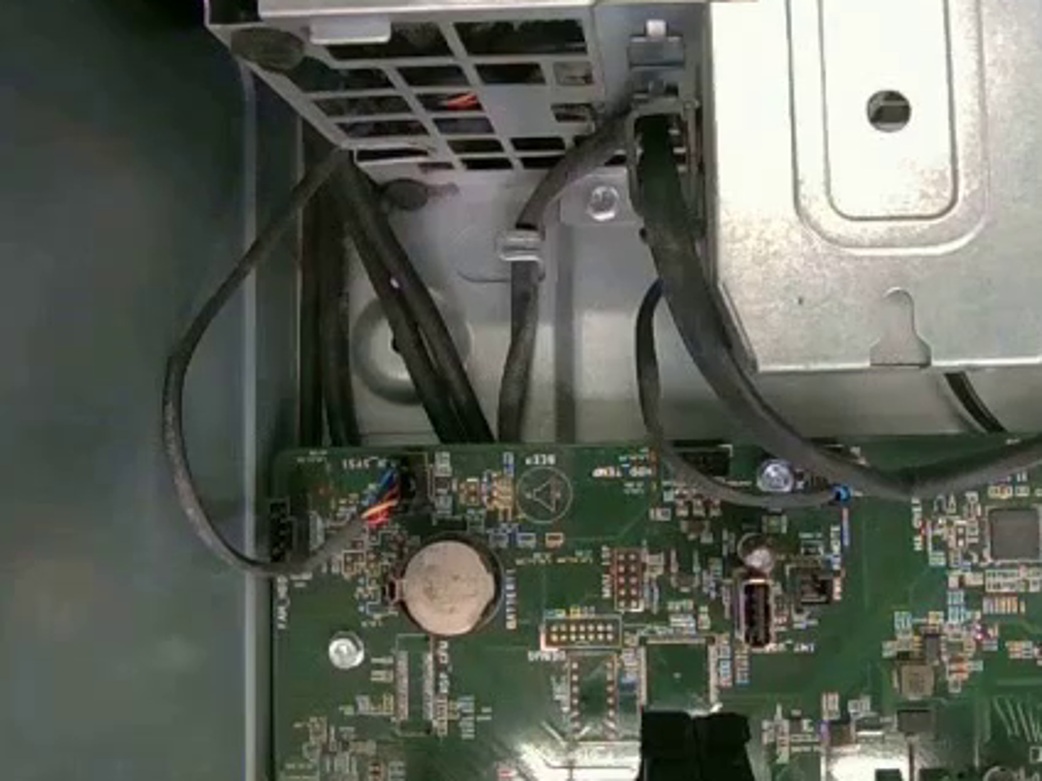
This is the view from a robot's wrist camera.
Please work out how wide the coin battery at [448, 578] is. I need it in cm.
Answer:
Around 2.0cm
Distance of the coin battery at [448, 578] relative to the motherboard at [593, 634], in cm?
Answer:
Around 3.4cm
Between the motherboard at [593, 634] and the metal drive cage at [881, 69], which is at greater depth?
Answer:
The motherboard
